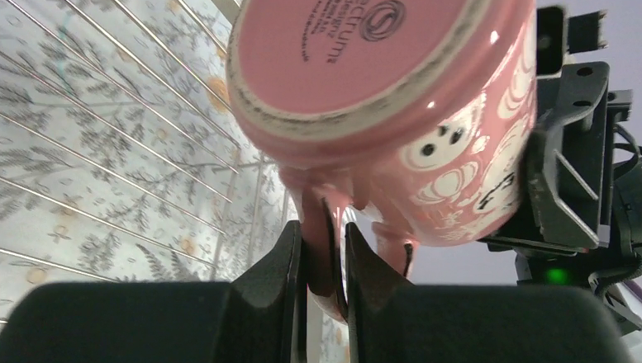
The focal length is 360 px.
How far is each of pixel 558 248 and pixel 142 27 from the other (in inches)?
13.29

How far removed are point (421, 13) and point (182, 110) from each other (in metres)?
0.281

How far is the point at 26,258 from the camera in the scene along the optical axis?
0.198 metres

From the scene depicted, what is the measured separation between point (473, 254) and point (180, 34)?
63.2 centimetres

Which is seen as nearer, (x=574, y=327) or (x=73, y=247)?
(x=574, y=327)

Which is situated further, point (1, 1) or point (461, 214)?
point (1, 1)

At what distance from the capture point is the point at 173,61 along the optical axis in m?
0.324

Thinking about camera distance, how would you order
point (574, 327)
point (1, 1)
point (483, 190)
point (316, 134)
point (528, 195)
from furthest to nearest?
point (1, 1)
point (528, 195)
point (483, 190)
point (316, 134)
point (574, 327)

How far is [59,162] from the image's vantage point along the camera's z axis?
8.76 inches

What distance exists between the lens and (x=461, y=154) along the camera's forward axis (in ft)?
0.309

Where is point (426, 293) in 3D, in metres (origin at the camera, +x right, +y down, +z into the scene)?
(0.010, 0.011, 0.034)

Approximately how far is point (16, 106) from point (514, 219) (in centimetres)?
28.2

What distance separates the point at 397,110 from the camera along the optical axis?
0.256 ft

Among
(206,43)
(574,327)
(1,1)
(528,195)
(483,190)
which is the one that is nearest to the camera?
(574,327)

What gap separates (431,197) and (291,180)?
43 millimetres

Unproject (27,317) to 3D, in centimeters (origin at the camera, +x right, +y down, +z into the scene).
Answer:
(-2.7, 1.2, 3.3)

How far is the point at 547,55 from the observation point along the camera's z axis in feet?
0.731

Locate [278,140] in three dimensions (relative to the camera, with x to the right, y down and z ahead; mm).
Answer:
(-11, -10, 91)

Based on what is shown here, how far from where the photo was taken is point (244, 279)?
0.280 ft

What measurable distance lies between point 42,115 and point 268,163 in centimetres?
23.5

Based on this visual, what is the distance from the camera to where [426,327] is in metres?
0.032

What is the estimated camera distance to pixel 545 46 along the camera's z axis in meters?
0.221

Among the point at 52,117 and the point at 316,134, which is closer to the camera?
the point at 316,134
